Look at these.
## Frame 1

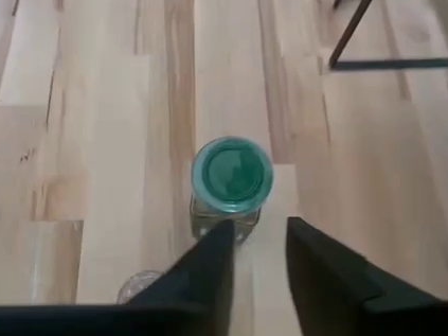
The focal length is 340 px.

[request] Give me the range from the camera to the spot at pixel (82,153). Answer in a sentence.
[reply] The z-distance from the camera to the spot at pixel (82,153) is 30.3 cm.
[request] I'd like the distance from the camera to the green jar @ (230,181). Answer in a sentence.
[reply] Looking through the camera, the green jar @ (230,181) is about 18.8 cm away.
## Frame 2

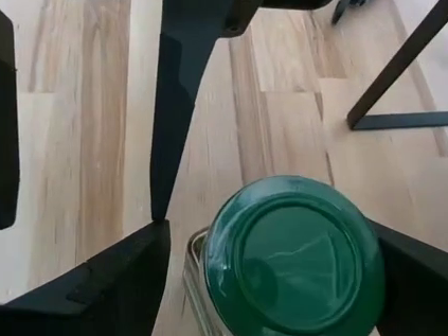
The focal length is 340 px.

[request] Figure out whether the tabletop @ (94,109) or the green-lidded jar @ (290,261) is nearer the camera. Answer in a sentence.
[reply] Checking the green-lidded jar @ (290,261) against the tabletop @ (94,109), the one with less depth is the green-lidded jar.
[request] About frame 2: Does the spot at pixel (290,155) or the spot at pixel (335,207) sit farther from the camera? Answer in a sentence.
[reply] Seen from the camera, of the spot at pixel (290,155) and the spot at pixel (335,207) the further one is the spot at pixel (290,155).
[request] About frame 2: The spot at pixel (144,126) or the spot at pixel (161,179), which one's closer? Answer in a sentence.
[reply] When the spot at pixel (161,179) and the spot at pixel (144,126) are compared by distance to the camera, the closer is the spot at pixel (161,179).
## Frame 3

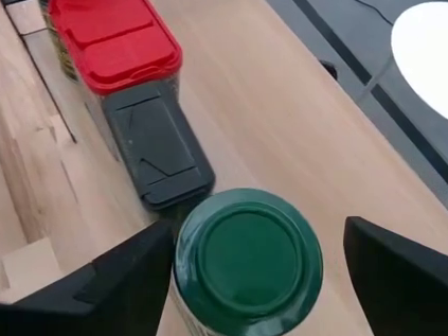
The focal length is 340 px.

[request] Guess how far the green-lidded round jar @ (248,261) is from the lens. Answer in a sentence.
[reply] Seen from the camera, the green-lidded round jar @ (248,261) lies at a depth of 9.9 cm.
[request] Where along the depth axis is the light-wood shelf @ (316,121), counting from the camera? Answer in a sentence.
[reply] The scene depth at the light-wood shelf @ (316,121) is 26.1 cm.
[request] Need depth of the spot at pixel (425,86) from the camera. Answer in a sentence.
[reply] The estimated depth of the spot at pixel (425,86) from the camera is 71.4 cm.
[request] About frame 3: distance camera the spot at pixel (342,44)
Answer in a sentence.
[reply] The spot at pixel (342,44) has a depth from the camera of 176.0 cm.
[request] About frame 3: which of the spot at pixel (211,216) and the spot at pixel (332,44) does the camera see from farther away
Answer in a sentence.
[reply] Between the spot at pixel (211,216) and the spot at pixel (332,44), the object deeper in the scene is the spot at pixel (332,44).
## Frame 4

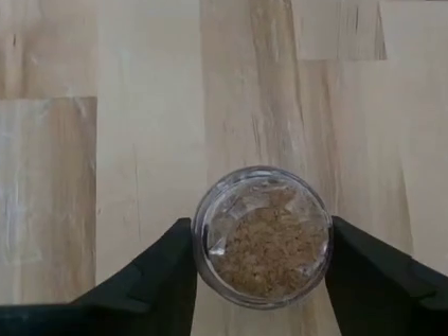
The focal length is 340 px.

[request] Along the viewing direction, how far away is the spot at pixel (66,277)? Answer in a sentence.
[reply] The scene depth at the spot at pixel (66,277) is 13.9 cm.
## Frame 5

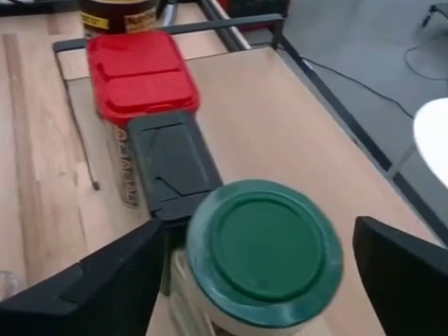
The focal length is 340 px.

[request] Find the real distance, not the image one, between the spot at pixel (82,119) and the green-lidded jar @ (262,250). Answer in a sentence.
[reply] The vector from the spot at pixel (82,119) to the green-lidded jar @ (262,250) has a length of 21.1 cm.
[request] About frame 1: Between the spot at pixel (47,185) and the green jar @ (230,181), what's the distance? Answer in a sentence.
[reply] The estimated distance from the green jar @ (230,181) to the spot at pixel (47,185) is 18.3 cm.
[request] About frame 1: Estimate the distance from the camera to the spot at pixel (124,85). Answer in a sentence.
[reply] The image puts the spot at pixel (124,85) at a depth of 33.2 cm.
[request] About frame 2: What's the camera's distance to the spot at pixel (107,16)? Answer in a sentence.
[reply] The spot at pixel (107,16) sits 25.1 cm from the camera.
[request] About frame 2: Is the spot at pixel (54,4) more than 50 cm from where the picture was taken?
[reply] no
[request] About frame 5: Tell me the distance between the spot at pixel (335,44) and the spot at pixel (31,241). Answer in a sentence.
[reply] From the spot at pixel (335,44) to the spot at pixel (31,241) it is 228.9 cm.
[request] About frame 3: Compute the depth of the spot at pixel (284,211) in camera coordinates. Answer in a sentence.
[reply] The spot at pixel (284,211) appears at a camera distance of 10.7 cm.
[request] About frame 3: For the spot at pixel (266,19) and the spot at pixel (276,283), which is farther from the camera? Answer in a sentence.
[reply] When the spot at pixel (266,19) and the spot at pixel (276,283) are compared by camera distance, the farther is the spot at pixel (266,19).
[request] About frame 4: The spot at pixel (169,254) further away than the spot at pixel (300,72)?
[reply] no
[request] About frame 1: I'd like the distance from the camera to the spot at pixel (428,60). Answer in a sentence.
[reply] The estimated depth of the spot at pixel (428,60) from the camera is 37.0 cm.
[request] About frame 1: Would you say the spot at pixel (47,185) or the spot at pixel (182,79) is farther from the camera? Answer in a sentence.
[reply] Of the spot at pixel (47,185) and the spot at pixel (182,79), the more distant from the viewpoint is the spot at pixel (182,79).
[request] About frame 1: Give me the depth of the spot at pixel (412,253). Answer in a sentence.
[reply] Measured from the camera, the spot at pixel (412,253) is 28.9 cm away.
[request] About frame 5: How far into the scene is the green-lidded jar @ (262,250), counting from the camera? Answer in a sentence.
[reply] The image puts the green-lidded jar @ (262,250) at a depth of 9.3 cm.
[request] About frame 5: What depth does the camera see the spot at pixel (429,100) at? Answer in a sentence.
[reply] Measured from the camera, the spot at pixel (429,100) is 200.4 cm away.
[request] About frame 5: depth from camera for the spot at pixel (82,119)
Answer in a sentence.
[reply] The range from the camera to the spot at pixel (82,119) is 25.9 cm.
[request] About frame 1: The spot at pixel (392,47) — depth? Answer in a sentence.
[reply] Along the camera's viewing axis, the spot at pixel (392,47) is 37.4 cm out.
